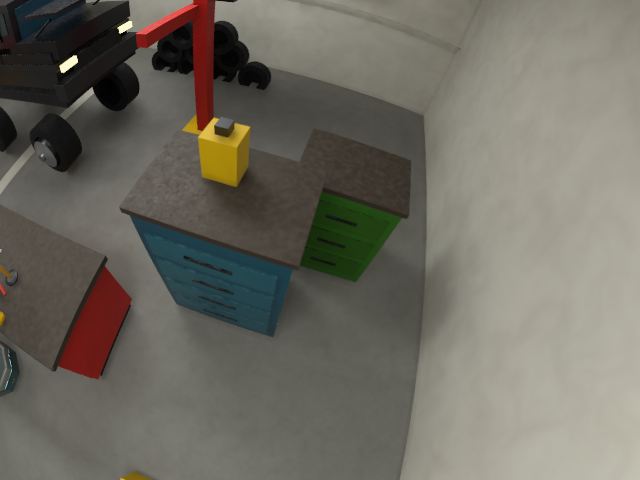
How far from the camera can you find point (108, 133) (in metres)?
3.730

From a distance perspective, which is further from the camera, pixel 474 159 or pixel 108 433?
pixel 474 159

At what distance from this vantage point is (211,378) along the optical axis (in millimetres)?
2489

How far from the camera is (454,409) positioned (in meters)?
2.035

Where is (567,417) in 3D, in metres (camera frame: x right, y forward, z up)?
(1.236, 1.033, -0.886)

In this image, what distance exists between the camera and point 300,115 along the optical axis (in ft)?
15.341

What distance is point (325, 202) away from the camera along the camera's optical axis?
2.371 meters

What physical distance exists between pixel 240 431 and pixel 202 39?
3979mm

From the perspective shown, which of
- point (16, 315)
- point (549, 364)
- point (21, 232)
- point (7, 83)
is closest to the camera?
point (549, 364)

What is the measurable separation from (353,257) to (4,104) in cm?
756.4

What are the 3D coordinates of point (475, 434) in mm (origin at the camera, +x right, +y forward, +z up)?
(1065, 1667, -1332)

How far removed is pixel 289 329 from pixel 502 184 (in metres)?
2.366

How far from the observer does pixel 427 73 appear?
480.0 centimetres

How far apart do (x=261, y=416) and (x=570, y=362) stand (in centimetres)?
237.7

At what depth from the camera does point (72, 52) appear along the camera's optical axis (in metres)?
2.098

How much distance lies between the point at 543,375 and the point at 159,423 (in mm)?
2907

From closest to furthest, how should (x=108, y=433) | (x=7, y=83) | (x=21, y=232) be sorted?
1. (x=21, y=232)
2. (x=108, y=433)
3. (x=7, y=83)

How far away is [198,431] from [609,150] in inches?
142.24

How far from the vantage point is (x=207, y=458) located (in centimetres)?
209.4

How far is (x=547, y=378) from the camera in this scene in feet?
4.232

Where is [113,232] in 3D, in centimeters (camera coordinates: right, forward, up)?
(-232.2, 298.7, 8.4)

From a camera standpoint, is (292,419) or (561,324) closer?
(561,324)

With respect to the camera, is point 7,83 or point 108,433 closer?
point 108,433
